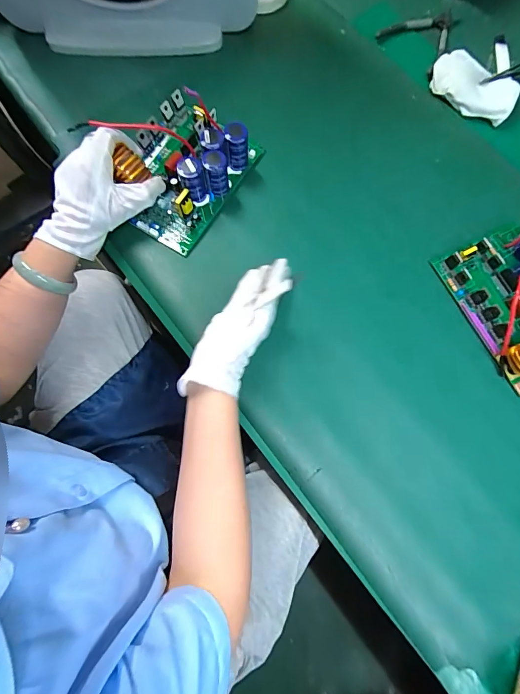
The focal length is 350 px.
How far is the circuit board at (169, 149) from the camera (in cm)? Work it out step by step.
Opposite edges: (208, 120), (129, 224)
True size: about 16.1 cm
Size in pixels = sqrt((208 - 129)^2 + (224 - 120)^2) = 131 px
Depth = focal length * true size / size in pixels = 350 * 16.1 / 131 = 43.0 cm
